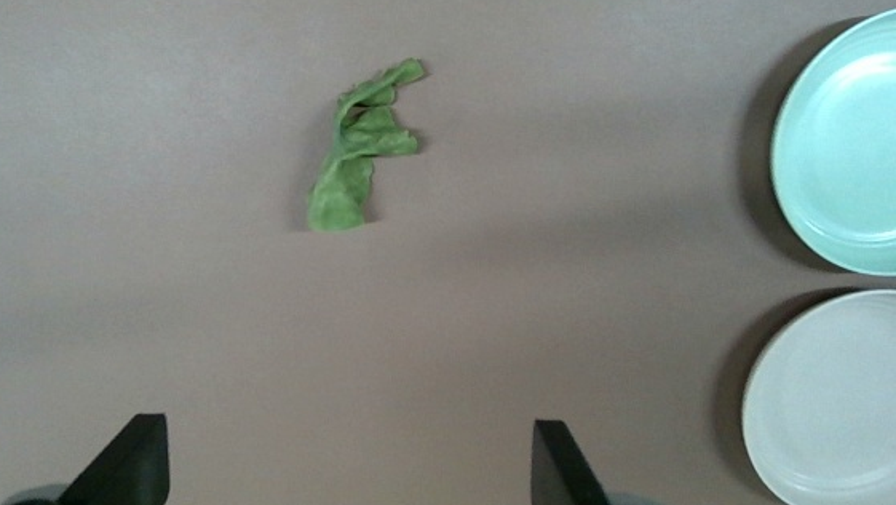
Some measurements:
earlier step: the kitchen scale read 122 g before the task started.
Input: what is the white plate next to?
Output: the white plate is next to a light teal plate.
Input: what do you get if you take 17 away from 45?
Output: 45 minus 17 is 28.
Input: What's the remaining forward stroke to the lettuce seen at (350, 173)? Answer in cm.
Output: 28.8
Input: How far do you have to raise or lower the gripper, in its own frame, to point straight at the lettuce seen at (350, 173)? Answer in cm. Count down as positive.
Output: -6.8
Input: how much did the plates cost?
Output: can't tell from the photo
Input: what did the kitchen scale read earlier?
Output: the kitchen scale read 122 g.
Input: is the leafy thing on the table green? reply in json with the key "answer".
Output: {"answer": "yes"}
